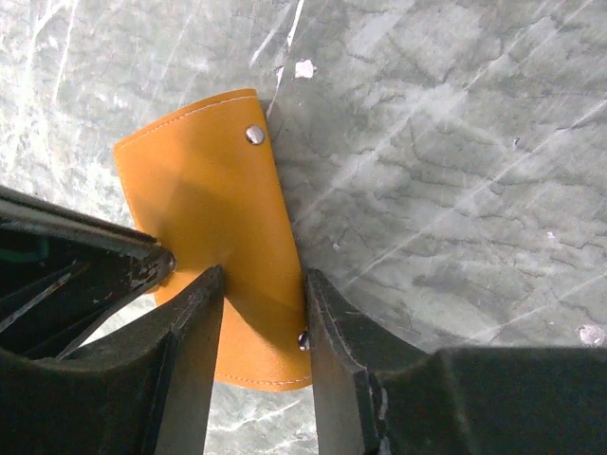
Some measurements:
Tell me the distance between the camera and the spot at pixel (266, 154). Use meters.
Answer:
0.141 meters
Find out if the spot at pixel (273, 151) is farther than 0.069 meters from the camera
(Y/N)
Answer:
Y
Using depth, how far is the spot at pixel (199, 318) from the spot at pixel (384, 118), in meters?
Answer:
0.078 meters
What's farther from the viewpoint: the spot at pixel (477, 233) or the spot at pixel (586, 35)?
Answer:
the spot at pixel (477, 233)
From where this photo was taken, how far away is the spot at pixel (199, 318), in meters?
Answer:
0.103 meters
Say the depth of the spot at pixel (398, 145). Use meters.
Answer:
0.125 meters
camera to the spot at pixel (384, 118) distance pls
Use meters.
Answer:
0.125 meters
